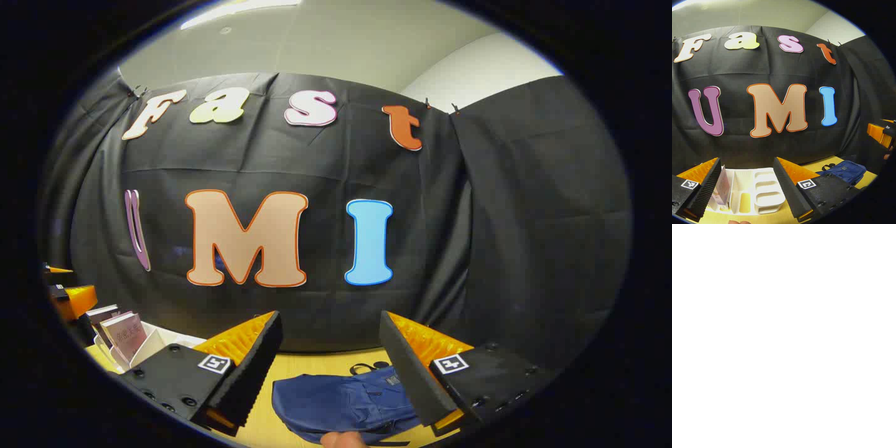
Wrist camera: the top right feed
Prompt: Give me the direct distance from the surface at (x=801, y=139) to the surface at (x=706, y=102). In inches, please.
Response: 21.9 inches

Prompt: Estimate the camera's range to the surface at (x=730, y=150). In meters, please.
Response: 0.456 meters

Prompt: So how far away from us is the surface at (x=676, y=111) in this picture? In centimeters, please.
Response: 32.4 centimeters

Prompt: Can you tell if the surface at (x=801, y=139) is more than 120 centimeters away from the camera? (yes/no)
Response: No

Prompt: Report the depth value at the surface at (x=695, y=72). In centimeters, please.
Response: 36.3 centimeters

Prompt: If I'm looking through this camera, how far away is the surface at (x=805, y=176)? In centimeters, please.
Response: 9.2 centimeters

